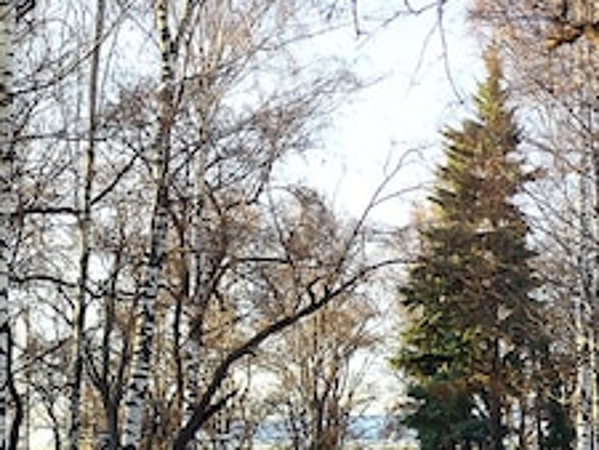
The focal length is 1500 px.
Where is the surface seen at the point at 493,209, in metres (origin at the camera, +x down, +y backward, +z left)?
(-0.47, -43.70, -5.66)

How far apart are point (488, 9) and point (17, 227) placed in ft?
63.2

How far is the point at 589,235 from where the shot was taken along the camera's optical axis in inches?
1163

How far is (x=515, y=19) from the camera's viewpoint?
1509 cm

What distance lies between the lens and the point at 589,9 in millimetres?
20263

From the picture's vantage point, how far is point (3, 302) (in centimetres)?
2506

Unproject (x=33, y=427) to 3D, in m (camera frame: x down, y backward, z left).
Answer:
(10.39, -79.80, 13.50)

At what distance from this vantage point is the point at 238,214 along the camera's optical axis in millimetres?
35407

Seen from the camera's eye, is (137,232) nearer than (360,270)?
No

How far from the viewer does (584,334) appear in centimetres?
3325

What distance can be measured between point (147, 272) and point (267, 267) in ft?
15.8

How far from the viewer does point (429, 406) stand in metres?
56.8

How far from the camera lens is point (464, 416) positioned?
184 feet

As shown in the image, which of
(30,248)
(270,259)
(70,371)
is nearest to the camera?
(270,259)

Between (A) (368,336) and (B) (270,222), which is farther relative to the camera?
(A) (368,336)

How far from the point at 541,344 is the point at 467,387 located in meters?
5.10

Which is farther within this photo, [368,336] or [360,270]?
[368,336]

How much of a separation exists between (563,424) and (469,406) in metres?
5.89

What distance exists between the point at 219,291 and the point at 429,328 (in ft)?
52.8

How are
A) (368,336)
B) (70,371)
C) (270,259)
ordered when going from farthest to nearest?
(368,336) → (70,371) → (270,259)

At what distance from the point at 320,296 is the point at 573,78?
1187 cm

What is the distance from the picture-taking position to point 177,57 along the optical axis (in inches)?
1266

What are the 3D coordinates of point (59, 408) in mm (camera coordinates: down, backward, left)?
(8416, -71038, 10837)
